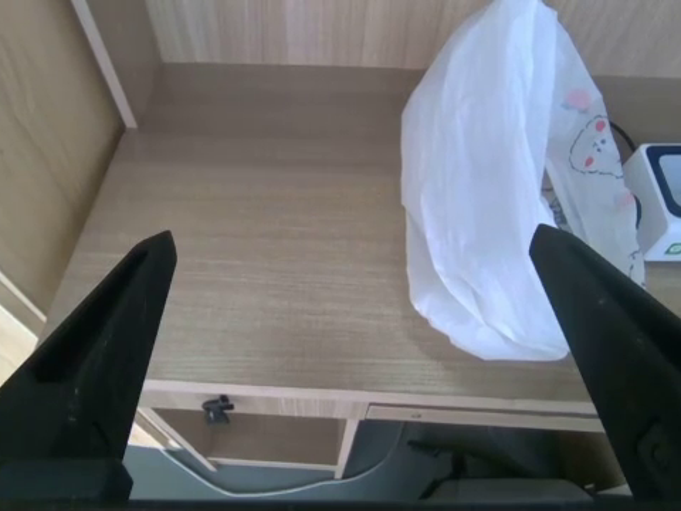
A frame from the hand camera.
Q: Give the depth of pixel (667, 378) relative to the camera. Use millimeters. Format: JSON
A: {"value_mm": 81}
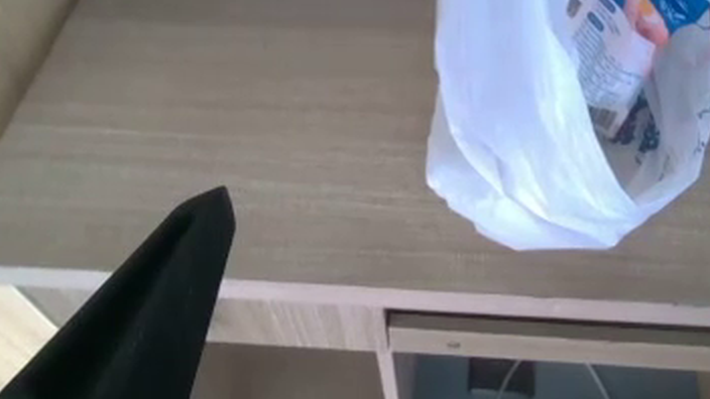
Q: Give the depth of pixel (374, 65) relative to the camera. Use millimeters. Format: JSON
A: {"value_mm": 563}
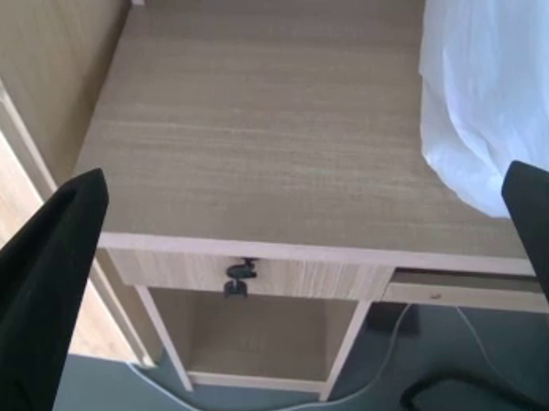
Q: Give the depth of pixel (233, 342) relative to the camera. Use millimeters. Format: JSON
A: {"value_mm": 965}
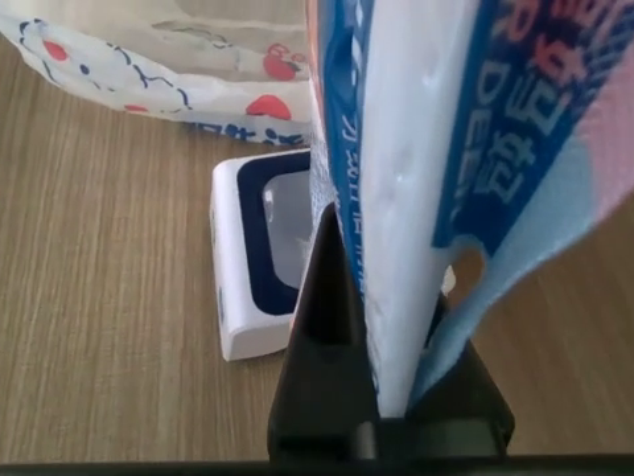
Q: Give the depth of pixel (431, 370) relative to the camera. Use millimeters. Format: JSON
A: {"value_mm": 70}
